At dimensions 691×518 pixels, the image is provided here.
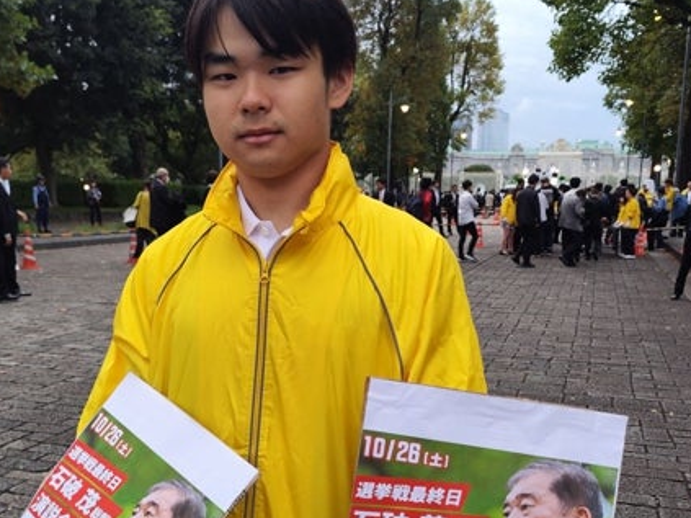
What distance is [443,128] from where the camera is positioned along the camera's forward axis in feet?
184

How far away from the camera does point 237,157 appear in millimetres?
1502

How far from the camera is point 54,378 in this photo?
647 cm

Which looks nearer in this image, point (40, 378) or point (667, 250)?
point (40, 378)

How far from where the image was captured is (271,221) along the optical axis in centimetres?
159

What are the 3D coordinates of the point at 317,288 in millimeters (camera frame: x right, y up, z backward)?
(-54, -56, -1485)

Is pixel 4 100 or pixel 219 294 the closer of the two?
pixel 219 294

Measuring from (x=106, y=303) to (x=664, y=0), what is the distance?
49.1ft

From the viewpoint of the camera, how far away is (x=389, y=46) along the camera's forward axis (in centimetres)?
4720

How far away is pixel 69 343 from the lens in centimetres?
794

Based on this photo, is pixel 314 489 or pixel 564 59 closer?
pixel 314 489

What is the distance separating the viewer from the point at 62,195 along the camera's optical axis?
1497 inches

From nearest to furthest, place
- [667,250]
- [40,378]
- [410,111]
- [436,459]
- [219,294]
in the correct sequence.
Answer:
[436,459] → [219,294] → [40,378] → [667,250] → [410,111]

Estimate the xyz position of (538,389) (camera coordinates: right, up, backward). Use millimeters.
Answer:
(1562, -1066, -6448)

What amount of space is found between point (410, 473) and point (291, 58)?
771 millimetres

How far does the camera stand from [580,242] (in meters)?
18.1

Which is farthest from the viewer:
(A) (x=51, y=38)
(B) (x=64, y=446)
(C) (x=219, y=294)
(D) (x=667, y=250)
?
(A) (x=51, y=38)

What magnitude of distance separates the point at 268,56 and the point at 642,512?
3539 mm

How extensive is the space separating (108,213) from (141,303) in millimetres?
36292

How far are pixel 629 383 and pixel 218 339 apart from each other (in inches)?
237

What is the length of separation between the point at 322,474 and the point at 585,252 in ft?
63.3

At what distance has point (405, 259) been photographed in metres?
1.53

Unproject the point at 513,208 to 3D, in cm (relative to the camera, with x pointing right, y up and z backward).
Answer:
(387, 116, -1840)
